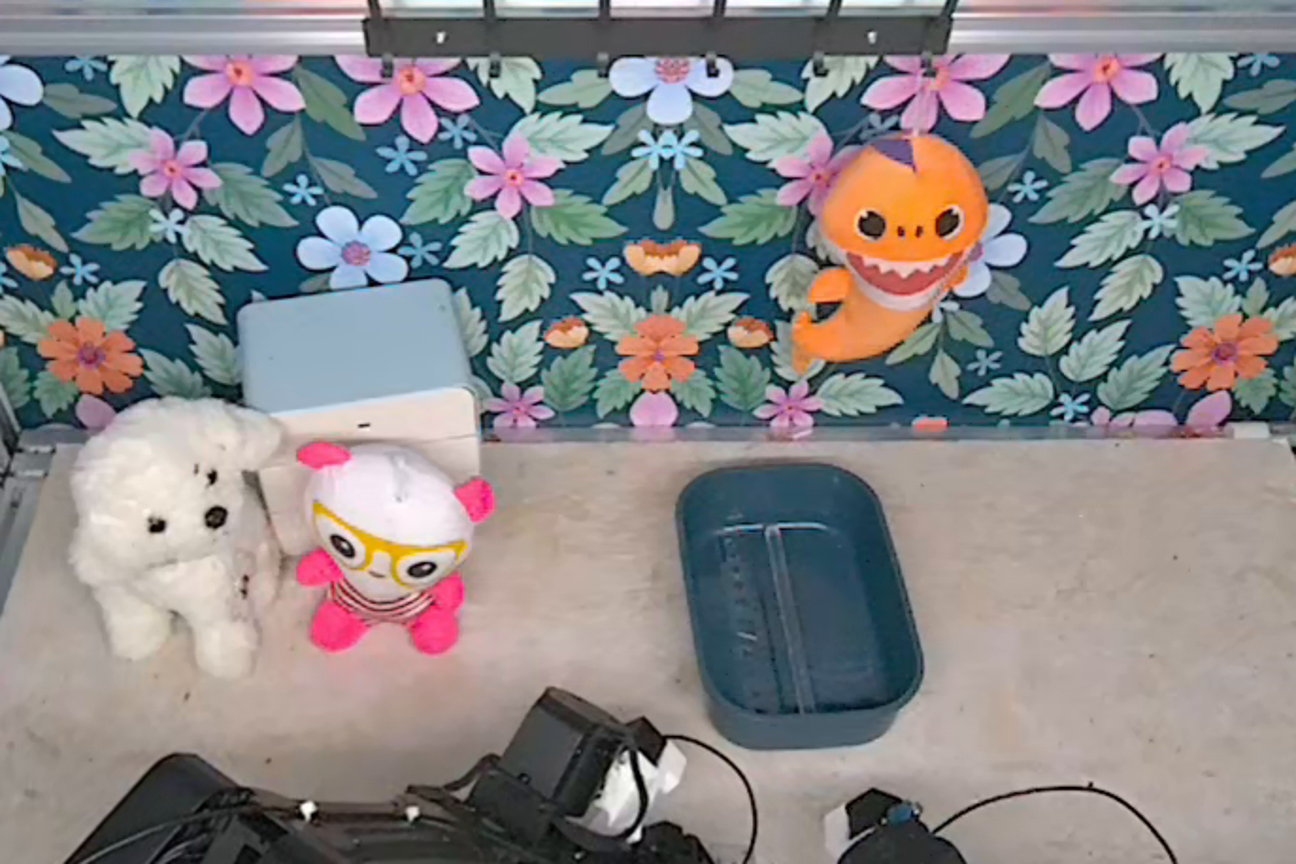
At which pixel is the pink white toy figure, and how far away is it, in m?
(389, 531), 0.960 m
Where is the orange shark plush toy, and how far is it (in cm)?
(900, 219), 99.0 cm
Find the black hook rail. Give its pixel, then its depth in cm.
(395, 27), 93.7 cm
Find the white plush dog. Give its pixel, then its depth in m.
(168, 531), 0.951 m
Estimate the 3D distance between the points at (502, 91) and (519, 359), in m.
0.258
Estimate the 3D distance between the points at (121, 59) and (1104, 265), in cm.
78.3
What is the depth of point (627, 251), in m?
1.128
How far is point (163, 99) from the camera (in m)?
1.011
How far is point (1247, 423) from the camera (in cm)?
125.5
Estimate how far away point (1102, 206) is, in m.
1.093
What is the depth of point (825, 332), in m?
1.123
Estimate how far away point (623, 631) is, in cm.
110.0
